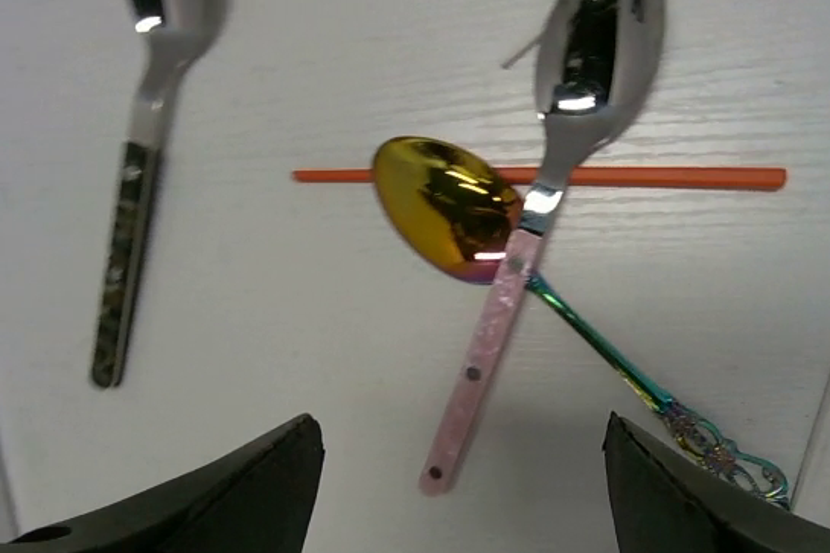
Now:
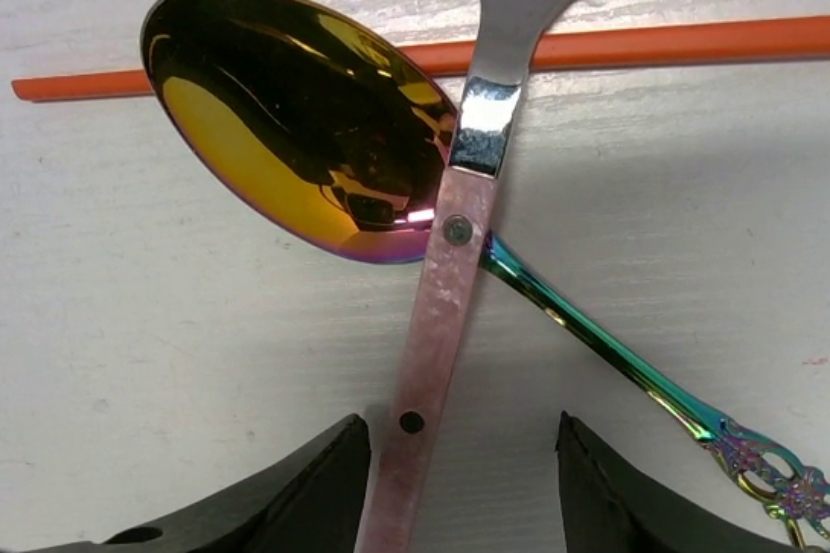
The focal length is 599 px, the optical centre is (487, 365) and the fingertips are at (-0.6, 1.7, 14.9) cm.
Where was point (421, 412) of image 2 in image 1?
[480, 367]
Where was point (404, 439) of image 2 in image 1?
[466, 385]
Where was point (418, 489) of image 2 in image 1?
[469, 423]
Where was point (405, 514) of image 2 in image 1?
[464, 437]
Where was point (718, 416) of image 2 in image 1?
[666, 396]
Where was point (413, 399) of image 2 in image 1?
[476, 359]
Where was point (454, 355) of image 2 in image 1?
[504, 338]
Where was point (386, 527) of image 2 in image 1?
[450, 444]
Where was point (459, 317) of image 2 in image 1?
[509, 314]
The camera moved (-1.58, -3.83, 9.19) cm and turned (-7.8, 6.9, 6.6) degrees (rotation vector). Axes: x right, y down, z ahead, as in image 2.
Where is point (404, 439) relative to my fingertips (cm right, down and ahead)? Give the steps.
Same point in image 1: (466, 385)
Lens distortion: small
With the camera's turn undone = (466, 385) rotated by (7.8, -6.9, -6.6) degrees = (391, 310)
Disparity in y = 310 - 439 = -129 px
Pixels from centre = 310 - 365 = -55 px
Depth = (focal length * move down - pixels from centre * move ahead) / disparity = (599 * (-3.83) - (-55) * 9.19) / (-129) = (-2294.17 - (-505.45)) / (-129) = -1788.72 / (-129) = 13.9 cm
Right of the camera = (x - centre x) * depth / focal length = (404 - 487) * 13.9 / 599 = -1.9 cm
Down from the camera = (y - centre y) * depth / focal length = (439 - 365) * 13.9 / 599 = 1.7 cm
From the fingertips = (right, down, depth) - fingertips = (-1.9, 1.7, 13.9) - (-0.6, 1.7, 14.9) = (-1.3, 0.0, -1.0) cm
Between the fingers? yes
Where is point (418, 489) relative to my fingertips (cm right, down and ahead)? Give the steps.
Same point in image 1: (469, 423)
Lens distortion: small
With the camera's turn undone = (469, 423) rotated by (7.8, -6.9, -6.6) degrees = (399, 347)
Disparity in y = 347 - 489 = -142 px
Pixels from centre = 347 - 365 = -18 px
Depth = (focal length * move down - pixels from centre * move ahead) / disparity = (599 * (-3.83) - (-18) * 9.19) / (-142) = (-2294.17 - (-165.42)) / (-142) = -2128.75 / (-142) = 15.0 cm
Right of the camera = (x - centre x) * depth / focal length = (418 - 487) * 15.0 / 599 = -1.7 cm
Down from the camera = (y - centre y) * depth / focal length = (489 - 365) * 15.0 / 599 = 3.1 cm
From the fingertips = (right, down, depth) - fingertips = (-1.7, 3.1, 15.0) - (-0.6, 1.7, 14.9) = (-1.1, 1.4, 0.1) cm
Between the fingers? yes
